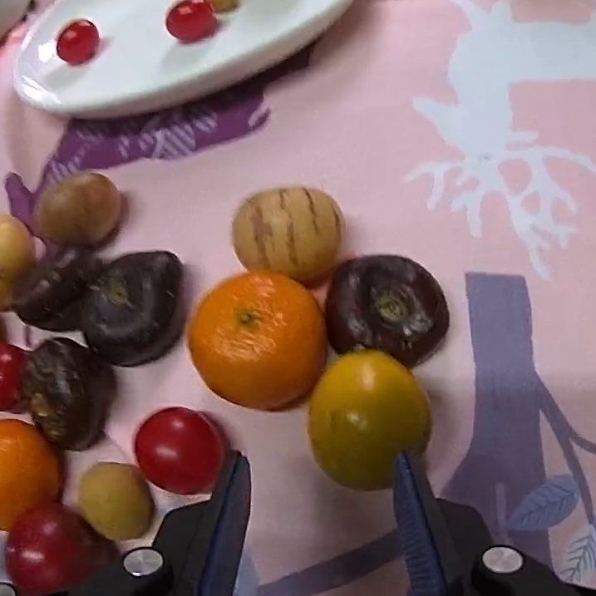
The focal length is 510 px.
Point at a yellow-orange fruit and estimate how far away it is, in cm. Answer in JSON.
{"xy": [367, 419], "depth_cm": 13.6}
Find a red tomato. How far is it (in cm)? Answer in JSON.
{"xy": [180, 450], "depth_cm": 16.1}
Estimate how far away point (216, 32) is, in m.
0.276
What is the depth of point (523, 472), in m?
0.160
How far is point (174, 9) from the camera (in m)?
0.258
